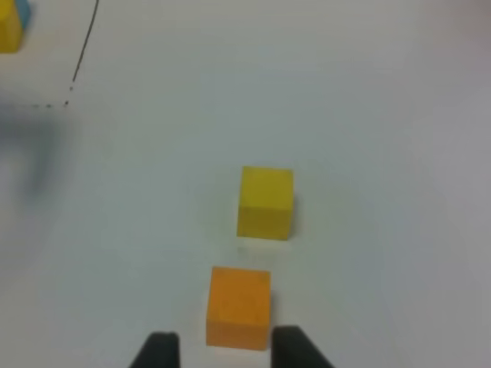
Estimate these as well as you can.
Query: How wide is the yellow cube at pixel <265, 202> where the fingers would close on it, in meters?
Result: ~0.040 meters
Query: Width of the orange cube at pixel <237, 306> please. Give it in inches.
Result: ~1.6 inches
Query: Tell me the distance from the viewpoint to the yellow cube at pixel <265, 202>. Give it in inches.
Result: ~16.3 inches
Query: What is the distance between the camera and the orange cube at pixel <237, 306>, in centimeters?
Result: ~36.3 centimeters
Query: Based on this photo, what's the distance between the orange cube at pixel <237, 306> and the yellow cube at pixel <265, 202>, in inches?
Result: ~3.5 inches
